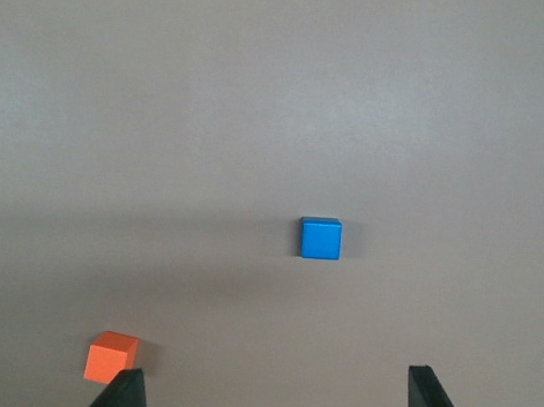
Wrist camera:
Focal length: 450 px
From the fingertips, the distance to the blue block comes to 41.8 centimeters.
